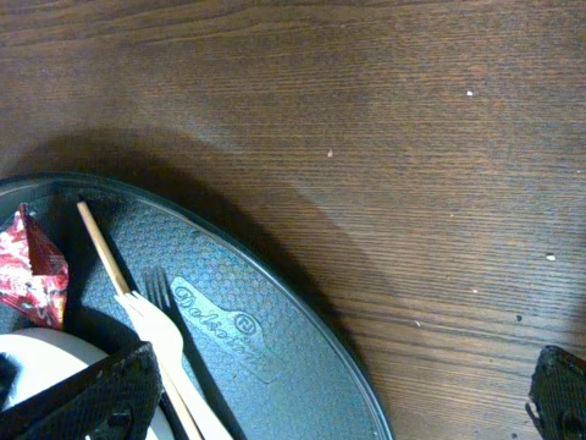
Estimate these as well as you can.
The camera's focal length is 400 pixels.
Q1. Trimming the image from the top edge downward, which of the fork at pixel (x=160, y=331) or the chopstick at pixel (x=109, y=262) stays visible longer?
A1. The fork.

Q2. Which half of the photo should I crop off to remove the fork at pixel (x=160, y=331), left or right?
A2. Left.

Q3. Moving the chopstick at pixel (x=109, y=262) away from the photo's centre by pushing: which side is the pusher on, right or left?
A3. Right.

